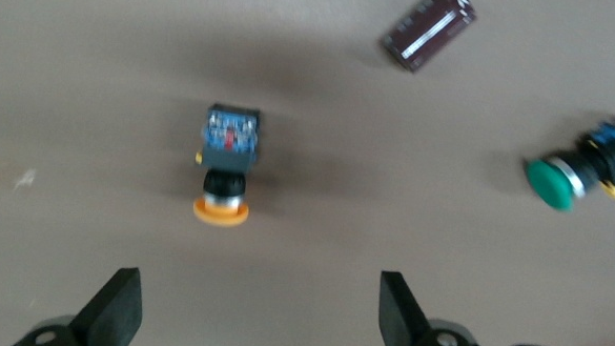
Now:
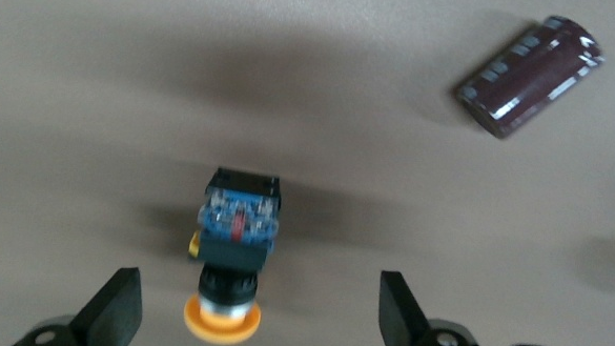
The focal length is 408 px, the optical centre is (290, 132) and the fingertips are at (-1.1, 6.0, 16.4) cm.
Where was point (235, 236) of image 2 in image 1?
[227, 146]
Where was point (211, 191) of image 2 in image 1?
[210, 114]
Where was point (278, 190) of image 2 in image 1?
[257, 115]
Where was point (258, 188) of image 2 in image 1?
[242, 113]
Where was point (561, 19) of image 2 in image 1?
out of view
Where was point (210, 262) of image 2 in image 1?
[211, 166]
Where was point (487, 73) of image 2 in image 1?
[400, 25]
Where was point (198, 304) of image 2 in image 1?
[203, 200]
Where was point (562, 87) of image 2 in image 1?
[450, 36]
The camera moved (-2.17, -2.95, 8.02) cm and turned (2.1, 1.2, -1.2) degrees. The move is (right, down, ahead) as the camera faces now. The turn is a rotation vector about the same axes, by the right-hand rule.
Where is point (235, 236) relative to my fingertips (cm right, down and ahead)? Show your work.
Match in image 1: (227, 146)
Lens distortion: small
Without the rotation = (227, 146) rotated by (-2.1, -1.2, 1.2) degrees = (218, 160)
Parallax in y = 160 - 236 = -76 px
Pixels from centre = 160 - 132 = 28 px
Depth = (focal length * move down - pixels from centre * move ahead) / parallax = (408 * (-2.95) - 28 * 8.02) / (-76) = (-1203.6 - 224.56) / (-76) = -1428.16 / (-76) = 18.8 cm
Right of the camera = (x - centre x) * depth / focal length = (235 - 290) * 18.8 / 408 = -2.5 cm
Down from the camera = (y - centre y) * depth / focal length = (236 - 132) * 18.8 / 408 = 4.8 cm
From the fingertips = (right, down, depth) - fingertips = (-2.5, 4.8, 18.8) - (-1.1, 6.0, 16.4) = (-1.4, -1.2, 2.4) cm
Between the fingers? no
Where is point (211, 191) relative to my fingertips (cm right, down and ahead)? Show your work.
Match in image 1: (210, 114)
Lens distortion: small
Without the rotation = (210, 114) rotated by (-2.1, -1.2, 1.2) degrees = (201, 127)
Parallax in y = 127 - 191 = -64 px
Pixels from centre = 127 - 132 = -5 px
Depth = (focal length * move down - pixels from centre * move ahead) / parallax = (408 * (-2.95) - (-5) * 8.02) / (-64) = (-1203.6 - (-40.1)) / (-64) = -1163.5 / (-64) = 18.2 cm
Right of the camera = (x - centre x) * depth / focal length = (211 - 290) * 18.2 / 408 = -3.5 cm
Down from the camera = (y - centre y) * depth / focal length = (191 - 132) * 18.2 / 408 = 2.6 cm
From the fingertips = (right, down, depth) - fingertips = (-3.5, 2.6, 18.2) - (-1.1, 6.0, 16.4) = (-2.4, -3.4, 1.8) cm
Between the fingers? no
